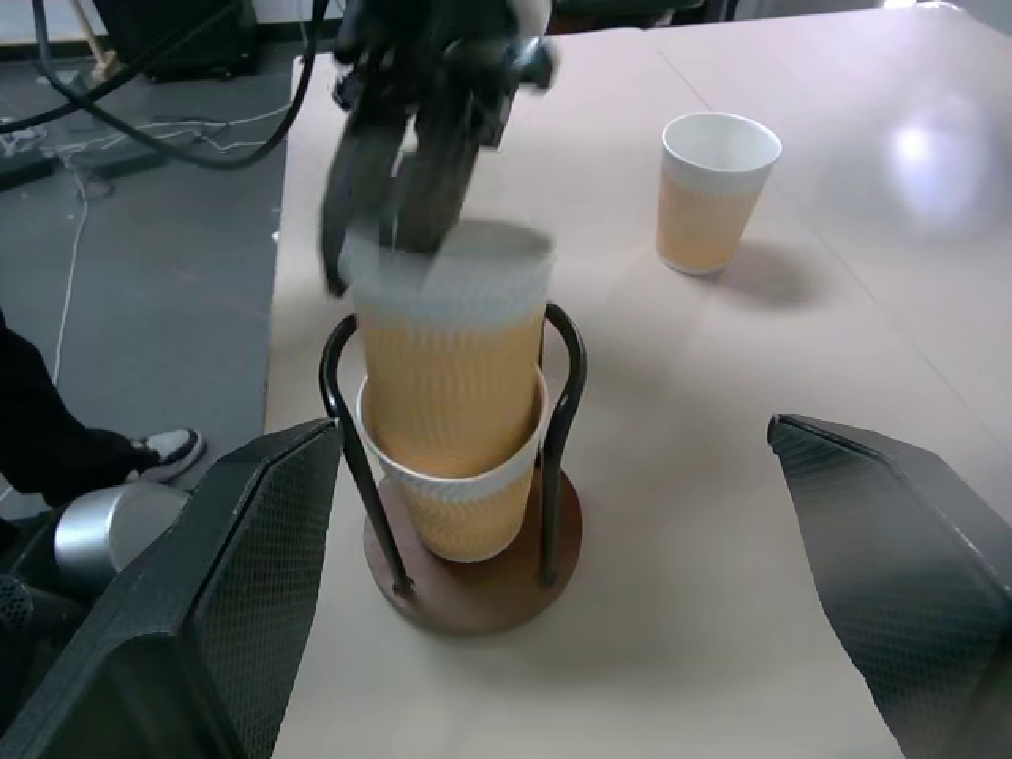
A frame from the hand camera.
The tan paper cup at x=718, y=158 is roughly 6.2 cm across.
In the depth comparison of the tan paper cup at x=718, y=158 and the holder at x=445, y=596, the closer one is the holder.
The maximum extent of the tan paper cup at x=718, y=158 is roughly 9.9 cm.
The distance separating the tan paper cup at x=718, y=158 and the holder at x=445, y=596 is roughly 31.6 cm.
